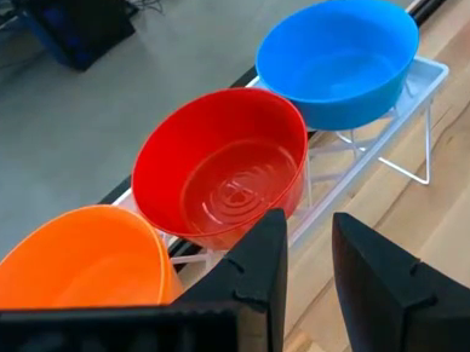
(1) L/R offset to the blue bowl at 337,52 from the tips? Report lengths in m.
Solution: It's 0.042 metres to the right.
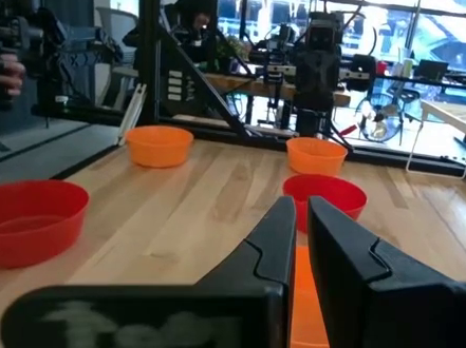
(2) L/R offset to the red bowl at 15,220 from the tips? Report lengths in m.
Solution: It's 0.310 metres to the left.
